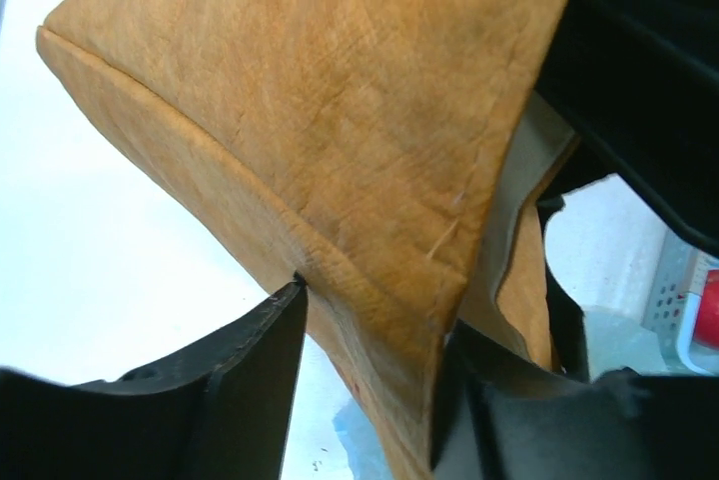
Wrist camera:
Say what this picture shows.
A close-up view shows a creased tan, paper- or leather-like bag or pouch by dark gripper fingers, with a pale surface behind it and part of a light blue-grey perforated container and a red object at the right edge.
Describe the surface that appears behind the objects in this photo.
The background is a plain, pale white or light bluish surface.
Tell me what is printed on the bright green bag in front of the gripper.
The bag-like item in front of the gripper is tan or orange-brown, not bright green, and no printing is visible on it.
Is the closest approach of the TCP's axis to the point at (x=353, y=180) within 2.5 cm? (Y/N)
N
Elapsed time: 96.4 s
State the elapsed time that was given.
The elapsed time given is 96.4 s.
